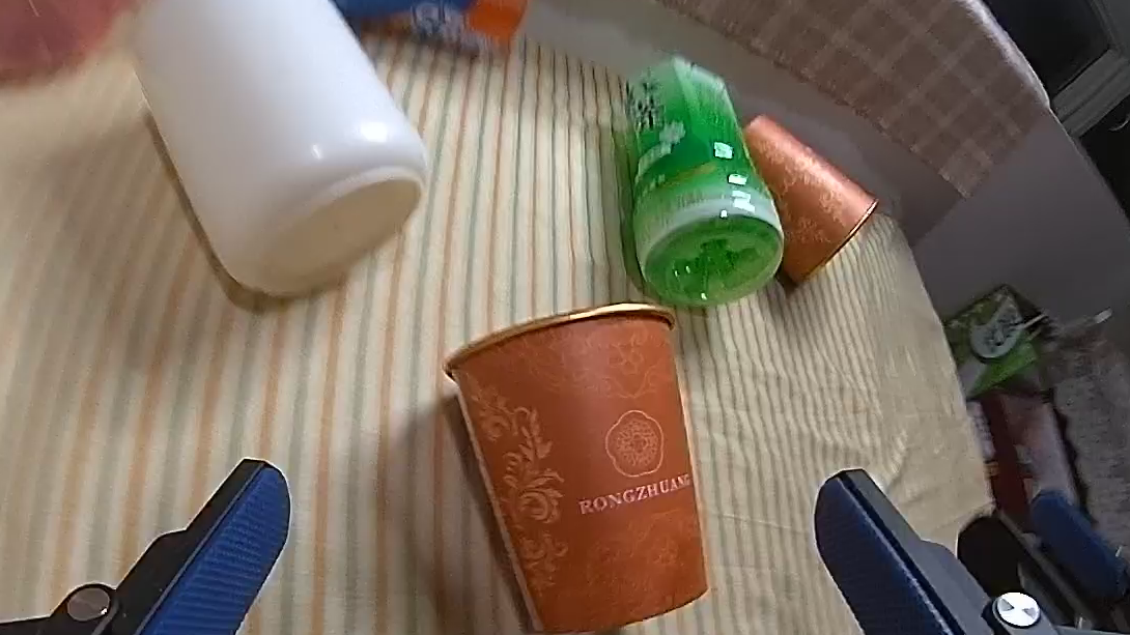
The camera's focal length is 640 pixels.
Of the orange cup near (822, 207) and the striped cloth near (10, 278), the one nearer the lens is the striped cloth.
The green bottle is roughly 0.058 m across.
